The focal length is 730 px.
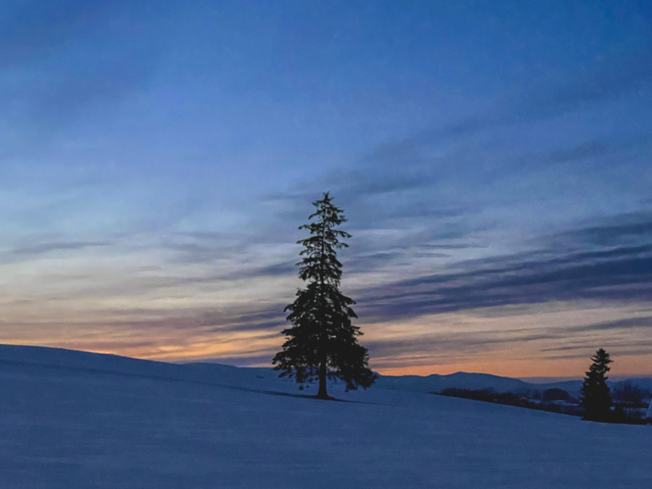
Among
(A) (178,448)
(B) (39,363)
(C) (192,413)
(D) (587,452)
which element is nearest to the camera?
(A) (178,448)

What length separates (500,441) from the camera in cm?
1904

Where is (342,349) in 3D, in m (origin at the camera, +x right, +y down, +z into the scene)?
(0.92, 5.84, 40.54)

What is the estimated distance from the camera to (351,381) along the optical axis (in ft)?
135

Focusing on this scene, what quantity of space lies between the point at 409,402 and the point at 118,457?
1460 inches

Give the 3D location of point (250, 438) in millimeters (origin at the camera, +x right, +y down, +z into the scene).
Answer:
(-1727, 4409, 16527)

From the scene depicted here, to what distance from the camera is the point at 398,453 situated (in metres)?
14.9

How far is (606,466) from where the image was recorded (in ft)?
46.1

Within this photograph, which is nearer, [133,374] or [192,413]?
[192,413]

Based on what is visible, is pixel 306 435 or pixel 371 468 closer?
pixel 371 468

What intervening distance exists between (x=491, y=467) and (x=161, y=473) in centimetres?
593

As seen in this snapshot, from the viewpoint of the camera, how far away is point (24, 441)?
13.2 metres

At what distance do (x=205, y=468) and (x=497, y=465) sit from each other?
5.43 metres

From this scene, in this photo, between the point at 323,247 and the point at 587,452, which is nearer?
the point at 587,452

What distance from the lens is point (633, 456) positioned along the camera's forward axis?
1647 cm

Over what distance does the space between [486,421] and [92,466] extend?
64.8 feet

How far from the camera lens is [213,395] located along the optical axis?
3109cm

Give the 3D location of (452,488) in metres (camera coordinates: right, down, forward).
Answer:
(1.82, 3.52, 10.54)

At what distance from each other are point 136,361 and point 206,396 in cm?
2341

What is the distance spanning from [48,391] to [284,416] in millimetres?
7687

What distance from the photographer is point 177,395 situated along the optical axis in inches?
1121

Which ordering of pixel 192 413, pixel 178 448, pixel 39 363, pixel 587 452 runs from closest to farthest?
pixel 178 448 → pixel 587 452 → pixel 192 413 → pixel 39 363

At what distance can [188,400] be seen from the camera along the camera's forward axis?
26.7 m
